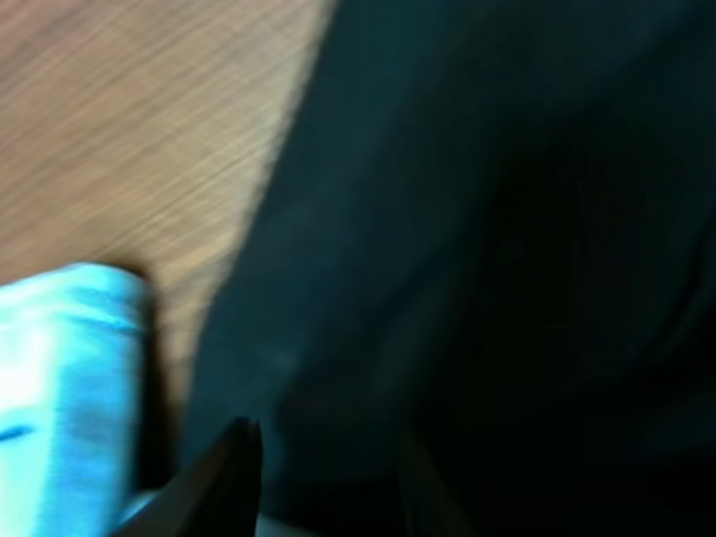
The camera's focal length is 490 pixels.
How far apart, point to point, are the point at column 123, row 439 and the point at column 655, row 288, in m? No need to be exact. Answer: ~0.15 m
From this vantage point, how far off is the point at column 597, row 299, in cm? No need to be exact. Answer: ~12 cm
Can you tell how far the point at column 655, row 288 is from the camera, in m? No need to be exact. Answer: ~0.12 m
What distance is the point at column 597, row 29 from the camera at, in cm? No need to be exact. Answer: ~11 cm
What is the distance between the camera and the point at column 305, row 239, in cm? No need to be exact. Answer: ~13 cm
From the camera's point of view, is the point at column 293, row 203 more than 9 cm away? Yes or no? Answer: yes
